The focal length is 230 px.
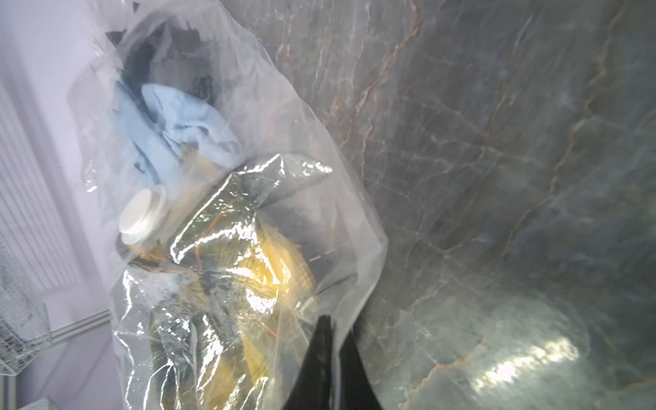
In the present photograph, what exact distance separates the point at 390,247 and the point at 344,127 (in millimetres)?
68

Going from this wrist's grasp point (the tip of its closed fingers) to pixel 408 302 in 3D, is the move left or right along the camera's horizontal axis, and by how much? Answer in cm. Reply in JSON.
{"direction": "right", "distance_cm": 3.9}

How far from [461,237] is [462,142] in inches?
1.48

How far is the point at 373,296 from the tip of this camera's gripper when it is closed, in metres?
0.052

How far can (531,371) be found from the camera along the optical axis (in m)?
0.090

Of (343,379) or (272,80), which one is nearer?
(343,379)

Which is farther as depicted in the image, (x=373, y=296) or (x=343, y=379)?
(x=373, y=296)

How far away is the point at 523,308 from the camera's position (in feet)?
0.289

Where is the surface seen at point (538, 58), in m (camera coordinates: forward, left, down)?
(0.074, -0.068, -0.043)

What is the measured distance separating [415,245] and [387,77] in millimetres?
78

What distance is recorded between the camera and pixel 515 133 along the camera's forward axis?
81 mm

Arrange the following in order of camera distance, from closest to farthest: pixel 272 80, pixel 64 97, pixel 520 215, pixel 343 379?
pixel 343 379 < pixel 520 215 < pixel 272 80 < pixel 64 97

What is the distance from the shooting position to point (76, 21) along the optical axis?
359mm

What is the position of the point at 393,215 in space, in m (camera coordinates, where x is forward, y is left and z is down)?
(0.121, -0.035, 0.007)

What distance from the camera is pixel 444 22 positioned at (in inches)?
3.54

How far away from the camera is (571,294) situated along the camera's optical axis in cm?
7.8

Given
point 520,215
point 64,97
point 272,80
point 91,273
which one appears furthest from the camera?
point 91,273

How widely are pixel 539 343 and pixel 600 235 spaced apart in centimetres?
4.3

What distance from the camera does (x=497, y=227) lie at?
0.090m

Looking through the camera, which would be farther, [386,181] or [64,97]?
[64,97]

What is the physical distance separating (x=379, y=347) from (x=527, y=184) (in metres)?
0.118

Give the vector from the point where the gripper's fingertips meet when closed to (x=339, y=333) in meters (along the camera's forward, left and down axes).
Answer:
(-0.010, 0.001, -0.005)

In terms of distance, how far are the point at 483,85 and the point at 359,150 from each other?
0.060 m

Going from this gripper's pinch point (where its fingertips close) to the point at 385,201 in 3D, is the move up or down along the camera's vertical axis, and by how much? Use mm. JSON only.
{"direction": "up", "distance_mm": 51}

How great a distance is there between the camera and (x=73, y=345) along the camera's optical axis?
0.741 metres

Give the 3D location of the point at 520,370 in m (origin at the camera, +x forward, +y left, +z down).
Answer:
(0.093, -0.078, 0.064)

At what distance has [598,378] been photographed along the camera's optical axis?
0.077 meters
